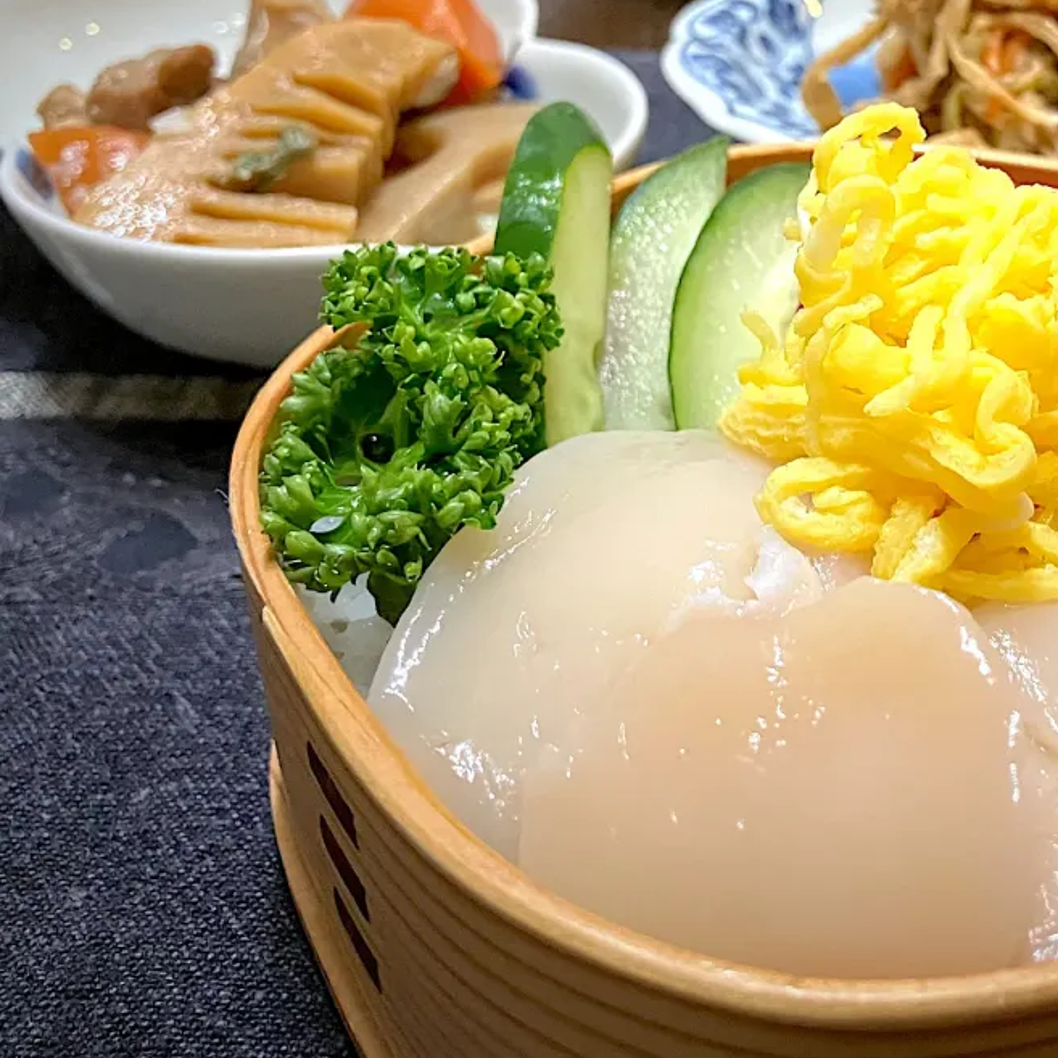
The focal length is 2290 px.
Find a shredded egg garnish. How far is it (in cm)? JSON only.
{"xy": [976, 371], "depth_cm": 28.3}
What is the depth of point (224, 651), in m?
0.339
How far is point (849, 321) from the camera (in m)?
0.290
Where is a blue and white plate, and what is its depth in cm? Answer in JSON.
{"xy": [836, 2], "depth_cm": 48.3}
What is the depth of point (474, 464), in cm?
29.4
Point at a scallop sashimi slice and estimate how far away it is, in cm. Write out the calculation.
Pixel: (805, 791)
Edge pixels: (525, 805), (1052, 786)
Apparent size = √((1052 - 525)² + (805 - 786)²) = 527 px
Actual size ≈ 6.1 cm
Depth = focal length · actual size / apparent size = 2290 · 6.1 / 527 = 26.5 cm
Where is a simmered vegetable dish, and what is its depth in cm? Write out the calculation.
Pixel: (301, 126)
Edge pixels: (45, 169), (529, 107)
Apparent size = √((529 - 45)² + (169 - 107)²) = 488 px
Actual size ≈ 8.3 cm
Depth = focal length · actual size / apparent size = 2290 · 8.3 / 488 = 38.9 cm
